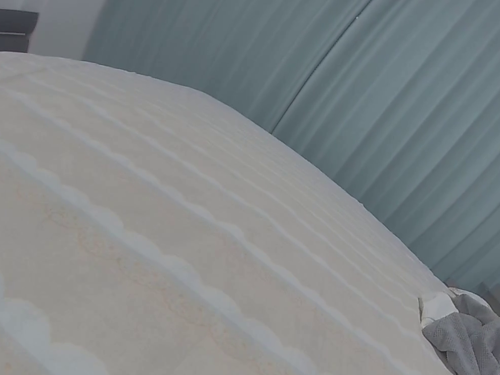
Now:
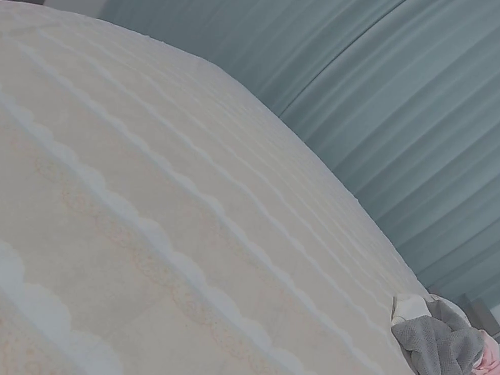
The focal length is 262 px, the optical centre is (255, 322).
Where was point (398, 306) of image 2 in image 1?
[425, 306]
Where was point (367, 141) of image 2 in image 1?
[362, 144]
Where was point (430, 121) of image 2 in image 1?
[420, 115]
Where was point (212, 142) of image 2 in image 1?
[218, 168]
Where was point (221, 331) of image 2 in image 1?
[267, 365]
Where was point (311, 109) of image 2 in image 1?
[302, 122]
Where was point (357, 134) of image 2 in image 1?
[351, 139]
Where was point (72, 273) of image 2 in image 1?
[102, 325]
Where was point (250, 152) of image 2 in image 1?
[255, 173]
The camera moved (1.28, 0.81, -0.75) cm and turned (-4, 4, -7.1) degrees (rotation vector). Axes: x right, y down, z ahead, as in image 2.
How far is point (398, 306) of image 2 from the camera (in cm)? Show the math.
In image 1: (425, 306)
Lens distortion: too large to triangulate
Estimated depth ≈ 40.0 cm
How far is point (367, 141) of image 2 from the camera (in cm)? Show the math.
In image 1: (362, 144)
Lens distortion: too large to triangulate
Estimated depth ≈ 110.2 cm
